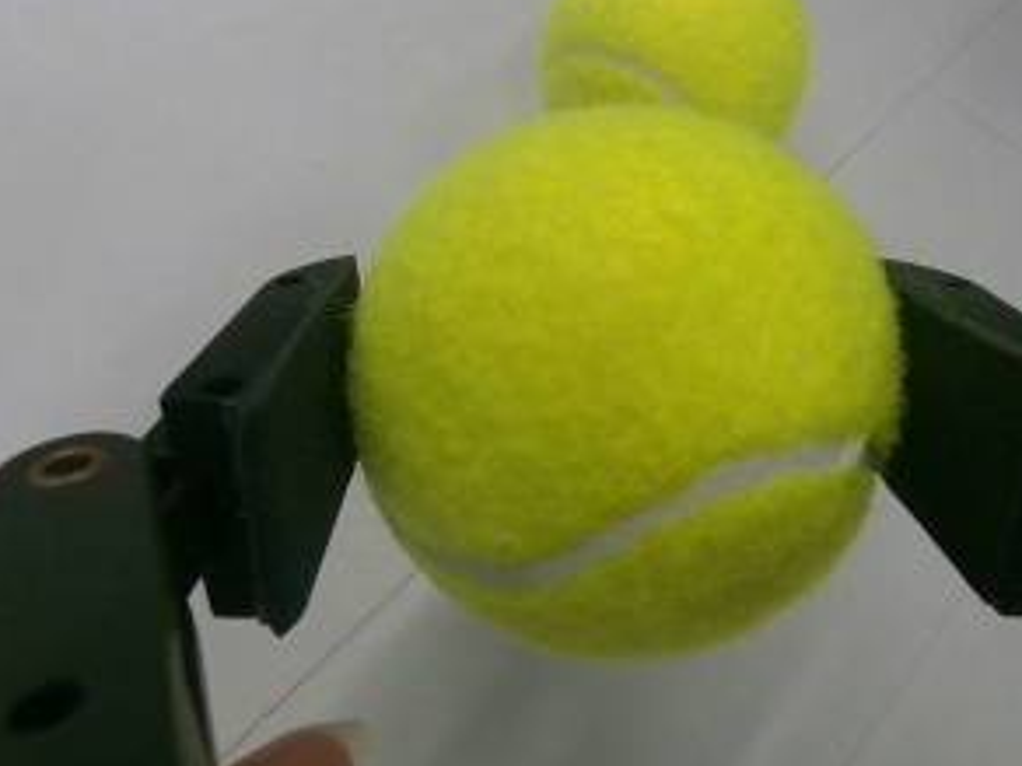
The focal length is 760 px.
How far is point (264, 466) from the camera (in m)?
0.077
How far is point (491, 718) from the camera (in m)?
0.152
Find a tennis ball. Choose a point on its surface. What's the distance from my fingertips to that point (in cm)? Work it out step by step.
Where the fingertips would meet: at (596, 345), depth ≈ 10.8 cm
Tennis ball: at (621, 365), depth ≈ 7.6 cm
Ahead = object depth - fingertip depth = 7.6 - 10.8 = -3.2 cm
Right of the fingertips ≈ 0.1 cm
Down from the fingertips ≈ 0.3 cm
Distance = sqrt(ahead^2 + right^2 + down^2) = sqrt((-3.2)^2 + 0.1^2 + 0.3^2) = 3.2 cm
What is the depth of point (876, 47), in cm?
24.9
